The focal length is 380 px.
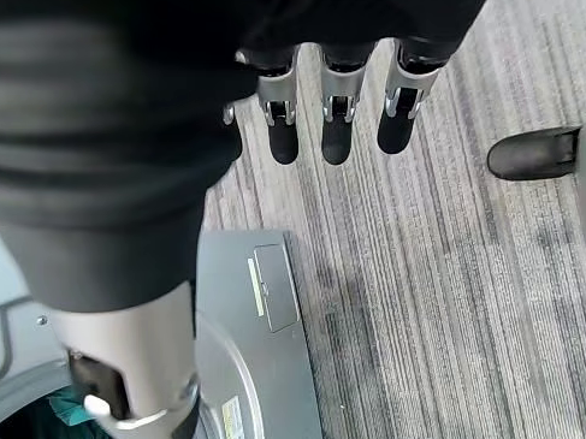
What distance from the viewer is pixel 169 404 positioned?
0.077 metres

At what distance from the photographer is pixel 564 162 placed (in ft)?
1.606

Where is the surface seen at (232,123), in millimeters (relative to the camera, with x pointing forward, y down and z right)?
(75, -18, -12)

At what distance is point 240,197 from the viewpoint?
73.5 centimetres

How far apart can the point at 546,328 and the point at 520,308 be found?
4.3 centimetres

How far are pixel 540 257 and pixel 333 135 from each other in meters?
0.484

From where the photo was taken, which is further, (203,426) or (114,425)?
(203,426)

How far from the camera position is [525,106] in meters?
0.536

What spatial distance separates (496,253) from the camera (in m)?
0.552

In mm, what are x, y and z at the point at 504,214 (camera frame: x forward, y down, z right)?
(547, -7, 308)

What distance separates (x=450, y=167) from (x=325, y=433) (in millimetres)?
513

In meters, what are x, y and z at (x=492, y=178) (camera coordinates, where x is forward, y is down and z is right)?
(0.552, -0.059, 0.291)

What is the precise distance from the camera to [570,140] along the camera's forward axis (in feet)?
1.606

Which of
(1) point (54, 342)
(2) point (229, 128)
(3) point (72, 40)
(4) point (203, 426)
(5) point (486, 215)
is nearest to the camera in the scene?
(3) point (72, 40)

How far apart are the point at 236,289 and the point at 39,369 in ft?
0.805

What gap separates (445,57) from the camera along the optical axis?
0.120m

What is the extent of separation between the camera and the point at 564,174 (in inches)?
19.83

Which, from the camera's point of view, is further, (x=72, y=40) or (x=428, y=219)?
(x=428, y=219)

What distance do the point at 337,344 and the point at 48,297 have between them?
2.107 ft

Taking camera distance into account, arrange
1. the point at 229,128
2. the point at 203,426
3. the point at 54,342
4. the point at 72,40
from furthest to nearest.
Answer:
the point at 203,426
the point at 54,342
the point at 229,128
the point at 72,40

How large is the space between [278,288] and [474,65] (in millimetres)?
445

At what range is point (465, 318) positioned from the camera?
57.0 centimetres

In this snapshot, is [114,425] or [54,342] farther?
[54,342]
